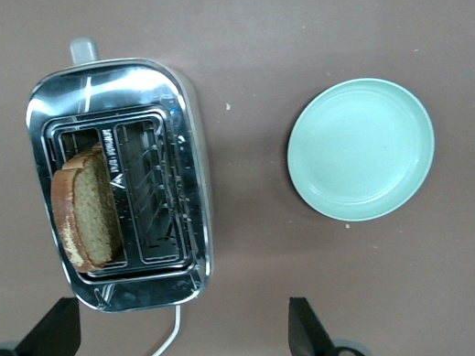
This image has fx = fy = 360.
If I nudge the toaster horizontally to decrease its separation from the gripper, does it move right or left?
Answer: Right
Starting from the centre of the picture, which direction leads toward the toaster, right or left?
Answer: Left
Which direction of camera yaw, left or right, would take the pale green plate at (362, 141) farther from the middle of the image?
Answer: Left
